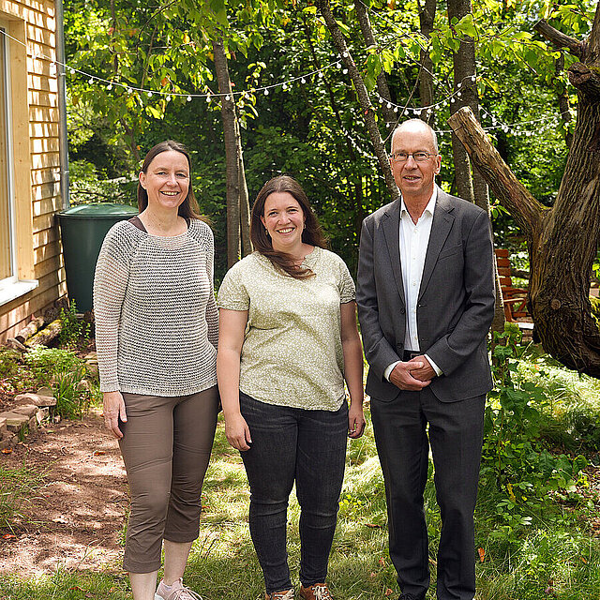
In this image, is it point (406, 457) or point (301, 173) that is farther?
point (301, 173)

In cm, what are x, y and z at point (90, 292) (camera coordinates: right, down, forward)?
(-211, -7, 783)

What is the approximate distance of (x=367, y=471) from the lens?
15.5 ft

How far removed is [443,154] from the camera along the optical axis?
415 inches

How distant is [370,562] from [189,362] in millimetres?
1396

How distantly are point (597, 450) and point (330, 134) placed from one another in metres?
7.43

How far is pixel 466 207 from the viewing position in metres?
2.89

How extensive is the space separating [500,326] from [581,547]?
2.51 metres

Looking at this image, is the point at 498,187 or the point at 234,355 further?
the point at 498,187

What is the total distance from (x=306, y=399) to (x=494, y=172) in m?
1.66

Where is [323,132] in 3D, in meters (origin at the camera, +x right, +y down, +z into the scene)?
(0.35, -2.44, 11.38)

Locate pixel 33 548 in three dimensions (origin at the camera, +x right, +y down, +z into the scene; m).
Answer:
(-1.27, 1.18, 3.70)

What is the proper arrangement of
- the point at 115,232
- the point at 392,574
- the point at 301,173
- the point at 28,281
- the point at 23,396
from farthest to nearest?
1. the point at 301,173
2. the point at 28,281
3. the point at 23,396
4. the point at 392,574
5. the point at 115,232

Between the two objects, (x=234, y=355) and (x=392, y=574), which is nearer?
(x=234, y=355)

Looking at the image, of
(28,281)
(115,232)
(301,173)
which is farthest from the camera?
(301,173)

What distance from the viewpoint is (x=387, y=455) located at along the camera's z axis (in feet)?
9.95

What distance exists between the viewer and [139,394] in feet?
9.37

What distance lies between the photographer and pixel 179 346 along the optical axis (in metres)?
2.92

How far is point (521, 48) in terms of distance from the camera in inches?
207

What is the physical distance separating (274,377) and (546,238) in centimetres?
164

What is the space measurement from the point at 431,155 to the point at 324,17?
351cm

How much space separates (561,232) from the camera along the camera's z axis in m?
3.71

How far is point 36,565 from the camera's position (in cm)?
354
